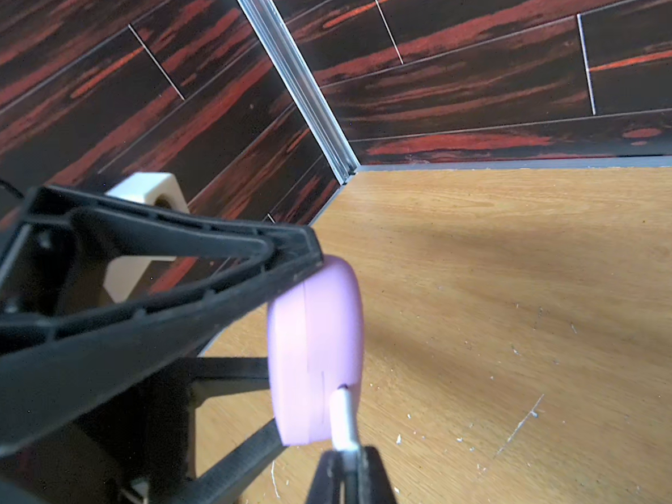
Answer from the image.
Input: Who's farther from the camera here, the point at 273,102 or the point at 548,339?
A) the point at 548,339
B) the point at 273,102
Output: B
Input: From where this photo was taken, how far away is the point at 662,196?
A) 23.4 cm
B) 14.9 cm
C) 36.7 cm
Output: C
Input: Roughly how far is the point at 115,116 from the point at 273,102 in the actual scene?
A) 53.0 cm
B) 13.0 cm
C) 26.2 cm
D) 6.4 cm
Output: C
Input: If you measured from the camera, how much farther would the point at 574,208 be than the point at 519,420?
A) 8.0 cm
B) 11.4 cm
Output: B
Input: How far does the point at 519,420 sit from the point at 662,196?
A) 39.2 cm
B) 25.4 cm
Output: B
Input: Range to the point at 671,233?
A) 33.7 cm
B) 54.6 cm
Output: A
